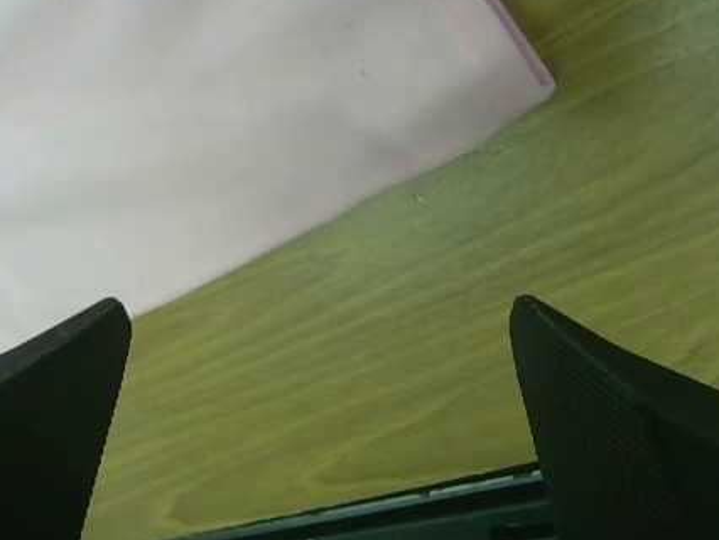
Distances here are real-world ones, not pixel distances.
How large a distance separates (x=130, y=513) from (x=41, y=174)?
212 mm

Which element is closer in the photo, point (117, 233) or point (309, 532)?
point (117, 233)

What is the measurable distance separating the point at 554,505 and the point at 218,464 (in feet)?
0.788

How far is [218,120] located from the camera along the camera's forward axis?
9.10 inches

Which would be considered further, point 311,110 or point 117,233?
point 117,233

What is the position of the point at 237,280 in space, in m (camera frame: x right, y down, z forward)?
(-0.049, 0.004, 0.267)

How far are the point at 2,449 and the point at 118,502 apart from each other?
1.036 feet

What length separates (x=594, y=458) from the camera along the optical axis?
0.337ft

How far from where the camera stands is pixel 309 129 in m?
0.222

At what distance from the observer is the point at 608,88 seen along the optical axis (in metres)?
0.187

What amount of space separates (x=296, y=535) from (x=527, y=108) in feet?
0.814

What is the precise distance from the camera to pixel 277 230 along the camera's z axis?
24.8cm

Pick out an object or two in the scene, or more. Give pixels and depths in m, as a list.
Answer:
- pink t-shirt (102, 71): 0.235 m

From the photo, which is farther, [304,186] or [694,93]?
[304,186]

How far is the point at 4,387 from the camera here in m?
0.095

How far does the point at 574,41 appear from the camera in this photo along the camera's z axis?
0.183m

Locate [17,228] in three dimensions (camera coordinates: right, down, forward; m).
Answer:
(-0.154, -0.019, 0.291)

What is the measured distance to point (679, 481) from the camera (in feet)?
0.253
